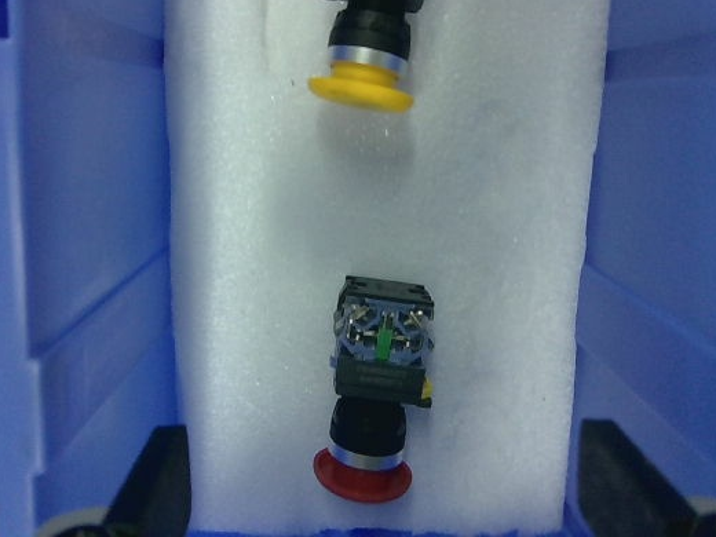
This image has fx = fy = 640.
[INFO] breadth of the yellow cap near (362, 86) (inches): 0.6
[INFO] true distance the red cap near (357, 485) to the yellow cap near (362, 86) (inches): 6.3
[INFO] length (the yellow cap near (362, 86)) (inches): 1.3
